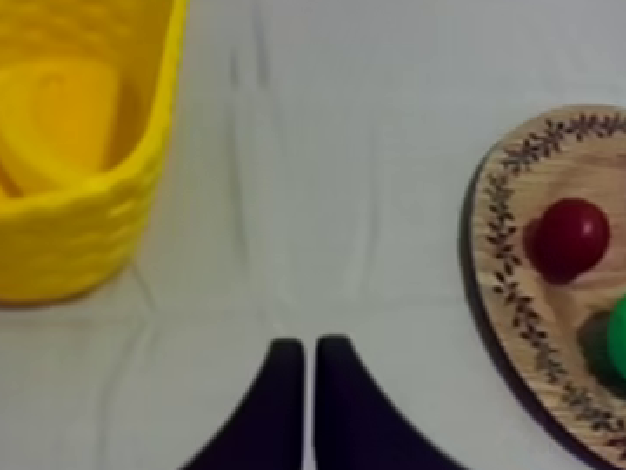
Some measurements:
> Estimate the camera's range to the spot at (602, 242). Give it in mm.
About 430 millimetres from the camera.
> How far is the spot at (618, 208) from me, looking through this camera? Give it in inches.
Depth: 19.9 inches.
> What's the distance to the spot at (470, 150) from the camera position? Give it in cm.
Depth: 51.9 centimetres.
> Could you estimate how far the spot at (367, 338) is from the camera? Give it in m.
It's roughly 0.414 metres from the lens.
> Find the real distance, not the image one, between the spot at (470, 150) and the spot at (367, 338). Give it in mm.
Roughly 190 millimetres in a straight line.
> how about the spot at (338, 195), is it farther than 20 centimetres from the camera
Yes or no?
Yes
